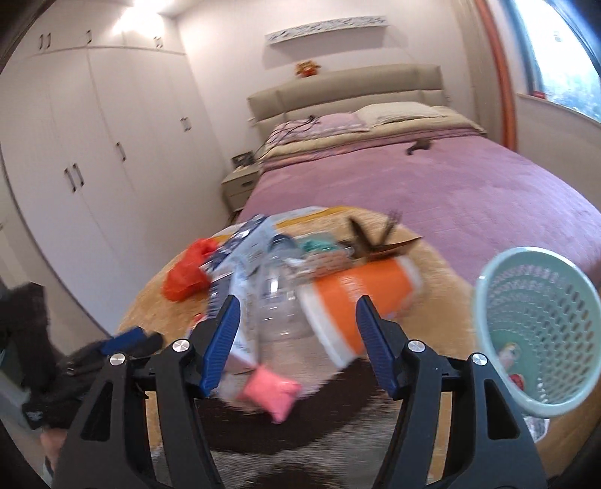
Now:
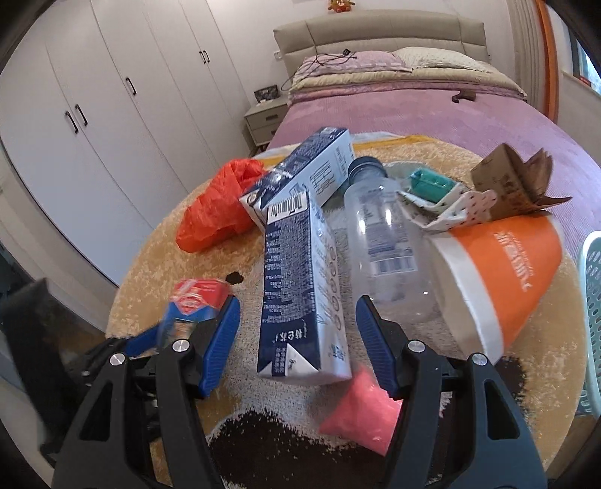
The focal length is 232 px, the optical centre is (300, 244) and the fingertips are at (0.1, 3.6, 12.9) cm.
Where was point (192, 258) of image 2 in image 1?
[173, 305]
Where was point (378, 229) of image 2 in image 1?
[270, 282]
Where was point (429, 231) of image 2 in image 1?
[299, 280]
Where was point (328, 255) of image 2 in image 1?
[247, 298]
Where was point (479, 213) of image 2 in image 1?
[341, 265]
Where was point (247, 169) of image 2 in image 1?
[207, 246]
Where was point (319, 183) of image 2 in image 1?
[250, 255]
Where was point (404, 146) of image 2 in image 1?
[321, 218]
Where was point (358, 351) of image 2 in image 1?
[266, 353]
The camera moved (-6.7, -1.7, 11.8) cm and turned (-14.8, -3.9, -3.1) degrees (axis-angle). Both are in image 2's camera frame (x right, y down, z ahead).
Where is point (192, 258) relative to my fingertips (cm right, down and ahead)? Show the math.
Match in image 1: (173, 305)
Lens distortion: too large to triangulate
Depth: about 25.1 cm
Right of the camera: about -12.6 cm
Down from the camera: about 1.6 cm
Offset = (right, down, depth) - fingertips = (-12.6, 1.6, 25.1) - (0.1, 3.6, 12.9) = (-12.7, -2.0, 12.2) cm
Between the fingers? no
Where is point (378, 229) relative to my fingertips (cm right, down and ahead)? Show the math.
Match in image 1: (270, 282)
Lens distortion: small
Corrected for the turn = (270, 282) rotated by (14.8, 3.9, 3.1) degrees = (286, 220)
Shift in x = 286 - 378 = -92 px
Pixels from centre = 286 - 300 = -14 px
Depth = (focal length * move right - pixels from centre * move ahead) / shift = (232 * (-6.7) - (-14) * 11.8) / (-92) = (-1554.4 - (-165.2)) / (-92) = -1389.2 / (-92) = 15.1 cm
Right of the camera: about 5.3 cm
Down from the camera: about -1.0 cm
Offset = (right, down, depth) - fingertips = (5.3, -1.0, 15.1) - (0.1, 3.6, 12.9) = (5.2, -4.6, 2.2) cm
Between the fingers? no
